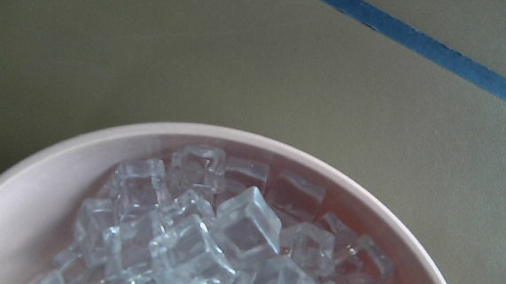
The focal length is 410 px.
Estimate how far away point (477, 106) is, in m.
0.217
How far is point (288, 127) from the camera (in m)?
0.224
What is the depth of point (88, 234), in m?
0.184
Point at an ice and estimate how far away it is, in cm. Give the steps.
Pixel: (246, 229)
Edges: (229, 199), (263, 259)
Size in pixels = sqrt((263 - 229)^2 + (259 - 199)^2) = 69 px
Actual size ≈ 2.9 cm
Distance = focal length * actual size / size in pixels = 410 * 2.9 / 69 = 17.2 cm
